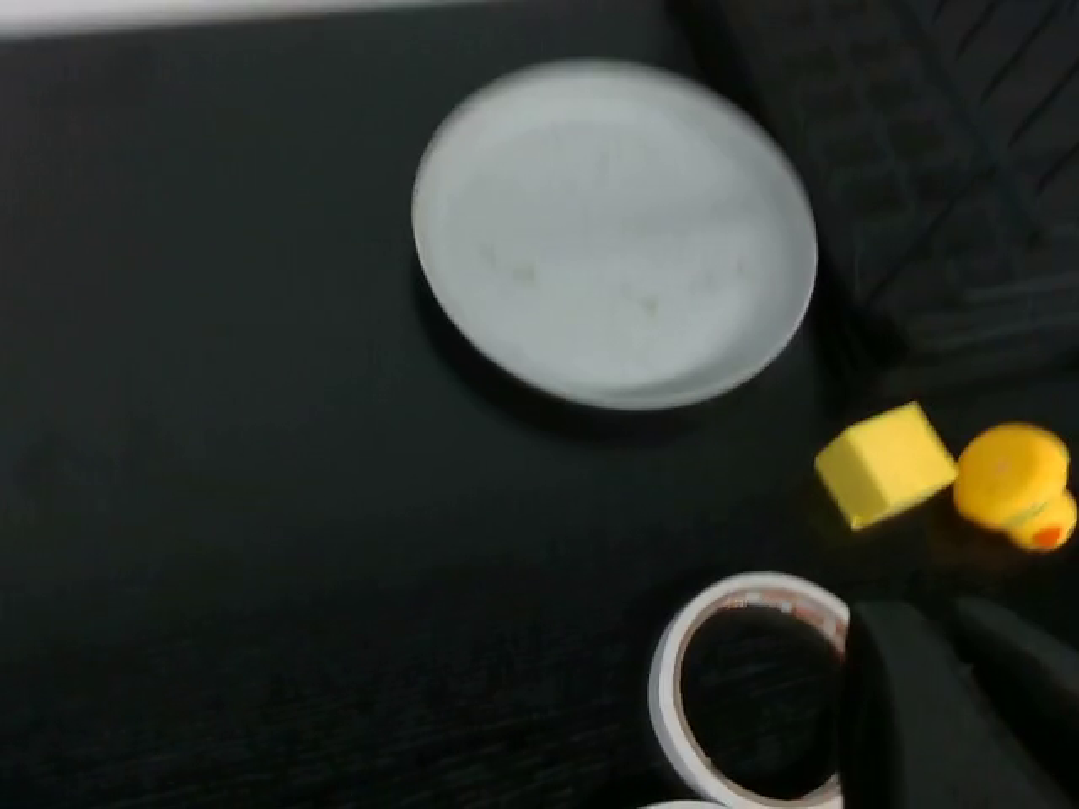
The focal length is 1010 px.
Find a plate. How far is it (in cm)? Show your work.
Location: (614, 228)
Edge pixels: (413, 235), (815, 235)
Span in pixels = 815 - 413 = 402 px
Actual span ~ 19.6 cm
Depth = focal length * actual span / span in pixels = 1010 * 19.6 / 402 = 49.2 cm
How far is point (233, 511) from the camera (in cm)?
41.3
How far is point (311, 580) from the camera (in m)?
0.404
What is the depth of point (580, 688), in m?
0.398
